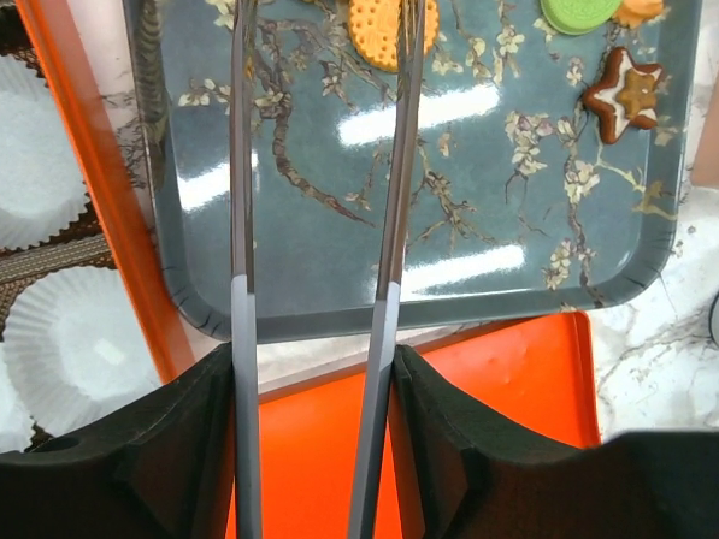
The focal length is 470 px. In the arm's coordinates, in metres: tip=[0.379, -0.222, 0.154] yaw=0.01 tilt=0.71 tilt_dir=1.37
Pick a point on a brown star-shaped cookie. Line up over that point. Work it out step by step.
Brown star-shaped cookie: pixel (624, 99)
Spot straight below the gripper: (286, 288)
Error right in the image ~ 0.191 m
Error up in the image ~ 0.107 m
Image right, in the arm's axes = (cos(yaw), sin(yaw)) = (cos(0.01), sin(0.01)) = (1.000, 0.010)
Image up, in the arm's axes = (-sin(yaw), cos(yaw)) = (-0.010, 1.000)
Move = error right * image right + error up * image up = 0.191 * (1.000, 0.010) + 0.107 * (-0.010, 1.000) = (0.190, 0.109) m
New position = tip + move = (0.379, -0.222) + (0.190, 0.109) = (0.569, -0.113) m
Length of the move = sqrt(0.190**2 + 0.109**2) = 0.219 m
Lined up before the move (within 0.02 m)? 0.219 >= 0.02, so no
